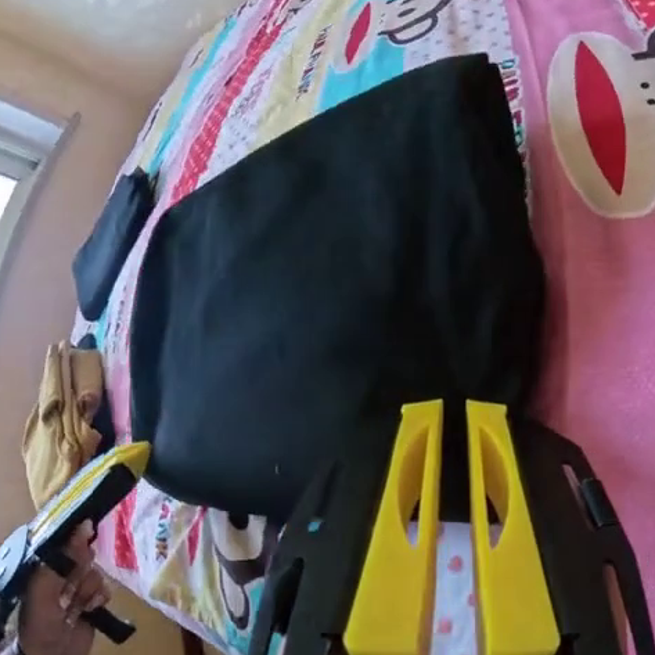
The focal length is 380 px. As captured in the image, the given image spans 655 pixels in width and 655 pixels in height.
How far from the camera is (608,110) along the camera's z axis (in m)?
0.172

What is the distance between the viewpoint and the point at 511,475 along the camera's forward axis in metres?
0.077

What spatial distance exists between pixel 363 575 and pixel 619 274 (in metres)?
0.161

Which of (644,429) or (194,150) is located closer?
(644,429)

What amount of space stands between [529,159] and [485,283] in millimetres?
111

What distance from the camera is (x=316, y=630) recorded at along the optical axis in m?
0.054

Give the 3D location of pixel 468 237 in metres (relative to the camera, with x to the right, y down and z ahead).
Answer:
(0.057, -0.040, 0.156)

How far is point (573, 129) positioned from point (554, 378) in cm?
15.5

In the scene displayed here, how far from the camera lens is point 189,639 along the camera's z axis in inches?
46.23

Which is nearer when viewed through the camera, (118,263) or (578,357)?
(578,357)

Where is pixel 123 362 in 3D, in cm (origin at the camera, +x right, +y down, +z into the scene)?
(-28.7, 3.4, 52.1)

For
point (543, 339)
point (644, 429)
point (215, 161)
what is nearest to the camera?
point (644, 429)

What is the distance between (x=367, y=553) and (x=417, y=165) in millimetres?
175

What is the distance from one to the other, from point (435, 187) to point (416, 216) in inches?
0.68

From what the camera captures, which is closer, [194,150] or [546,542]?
[546,542]

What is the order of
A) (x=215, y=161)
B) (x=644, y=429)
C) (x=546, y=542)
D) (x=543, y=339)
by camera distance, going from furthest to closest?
(x=215, y=161) → (x=543, y=339) → (x=644, y=429) → (x=546, y=542)

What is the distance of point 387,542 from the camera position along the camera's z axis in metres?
0.069

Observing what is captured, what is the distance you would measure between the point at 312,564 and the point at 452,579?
10.4 cm

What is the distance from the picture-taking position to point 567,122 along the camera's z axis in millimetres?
189

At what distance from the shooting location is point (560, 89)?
0.662 ft

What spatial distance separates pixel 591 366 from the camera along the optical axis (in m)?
0.131

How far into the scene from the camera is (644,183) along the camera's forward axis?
144 mm

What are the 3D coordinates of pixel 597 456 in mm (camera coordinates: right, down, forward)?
(101, 46, 114)
